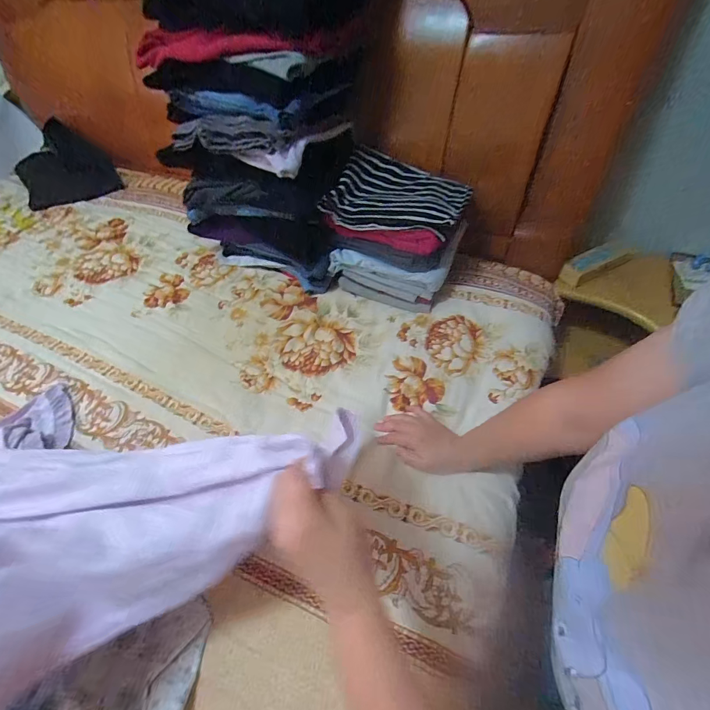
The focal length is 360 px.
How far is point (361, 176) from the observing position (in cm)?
75.5

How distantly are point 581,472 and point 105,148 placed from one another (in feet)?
5.477

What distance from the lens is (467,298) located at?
2.551ft

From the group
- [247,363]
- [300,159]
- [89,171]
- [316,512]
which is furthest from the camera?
[89,171]

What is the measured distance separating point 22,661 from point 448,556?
17.17 inches

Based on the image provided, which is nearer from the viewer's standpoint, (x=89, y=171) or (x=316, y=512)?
(x=316, y=512)

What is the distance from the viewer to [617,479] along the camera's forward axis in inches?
10.86

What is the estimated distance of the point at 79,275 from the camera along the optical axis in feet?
2.846

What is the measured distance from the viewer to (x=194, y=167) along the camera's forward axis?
712mm

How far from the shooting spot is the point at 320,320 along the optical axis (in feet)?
2.560

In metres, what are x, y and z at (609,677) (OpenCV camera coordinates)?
(0.160, 0.203, 0.226)

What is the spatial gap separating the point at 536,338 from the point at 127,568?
0.709 metres

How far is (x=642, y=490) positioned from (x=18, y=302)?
1128 mm

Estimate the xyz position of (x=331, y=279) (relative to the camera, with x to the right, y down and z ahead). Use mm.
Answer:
(-53, -170, 810)

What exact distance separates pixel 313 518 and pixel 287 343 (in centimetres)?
50.4

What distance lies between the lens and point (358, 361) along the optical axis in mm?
701

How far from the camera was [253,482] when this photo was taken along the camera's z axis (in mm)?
331

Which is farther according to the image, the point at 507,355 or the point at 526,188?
the point at 526,188

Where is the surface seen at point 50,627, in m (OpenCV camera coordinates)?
(-0.250, 0.224, 0.296)

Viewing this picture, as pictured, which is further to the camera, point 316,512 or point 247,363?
point 247,363

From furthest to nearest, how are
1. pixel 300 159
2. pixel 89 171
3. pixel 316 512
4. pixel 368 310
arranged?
pixel 89 171, pixel 368 310, pixel 300 159, pixel 316 512

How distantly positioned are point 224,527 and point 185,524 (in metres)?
0.036

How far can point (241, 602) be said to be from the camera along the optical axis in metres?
0.450
